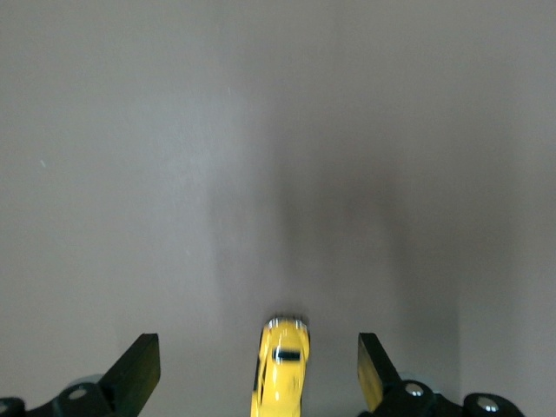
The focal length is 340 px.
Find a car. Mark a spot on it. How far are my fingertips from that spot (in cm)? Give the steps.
Where the fingertips would meet: at (259, 339), depth ≈ 16.4 cm
Car: at (283, 365), depth ≈ 29.1 cm
Ahead = object depth - fingertip depth = 29.1 - 16.4 = 12.7 cm
Right of the fingertips ≈ 1.3 cm
Down from the fingertips ≈ 7.1 cm
Distance = sqrt(ahead^2 + right^2 + down^2) = sqrt(12.7^2 + 1.3^2 + 7.1^2) = 14.6 cm
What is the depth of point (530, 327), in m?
0.341
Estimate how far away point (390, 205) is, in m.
0.316
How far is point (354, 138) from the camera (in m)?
0.306
